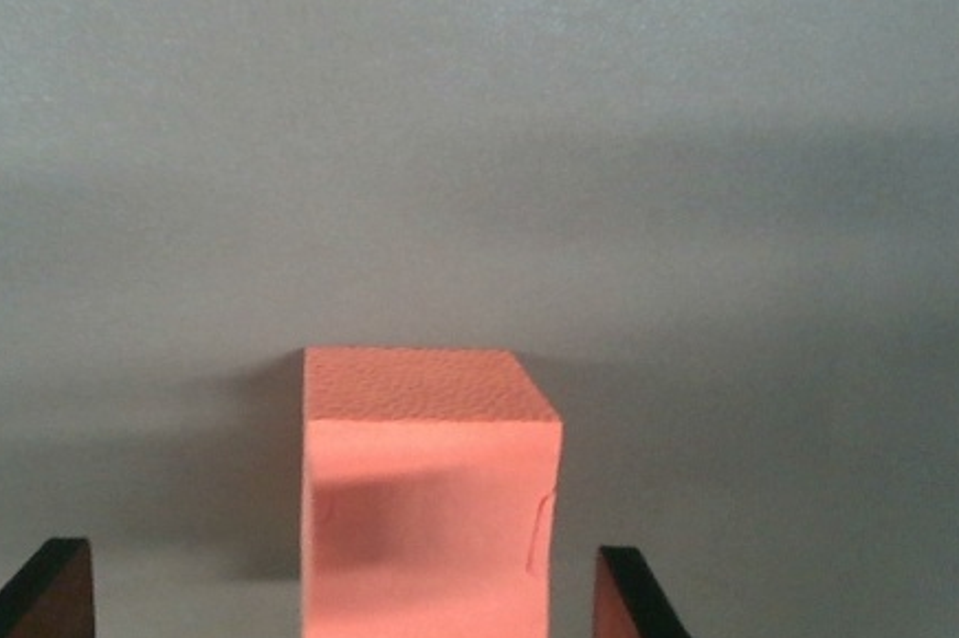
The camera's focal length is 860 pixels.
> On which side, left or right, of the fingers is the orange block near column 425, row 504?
right
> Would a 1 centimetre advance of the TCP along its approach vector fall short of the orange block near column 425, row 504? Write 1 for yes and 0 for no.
1
